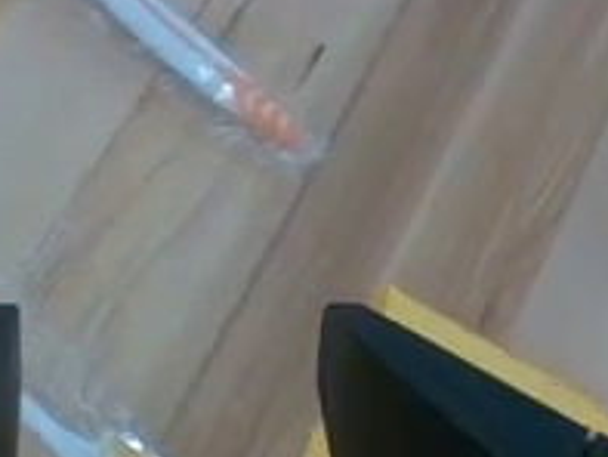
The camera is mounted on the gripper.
- Which lies at a shorter distance from the camera: point (405, 316) or point (405, 353)?
- point (405, 353)
- Tell me if point (223, 406) is farther away than point (600, 325). Reply YES or NO.
- NO
- What's the camera depth reading for point (134, 128)?
- 273 millimeters
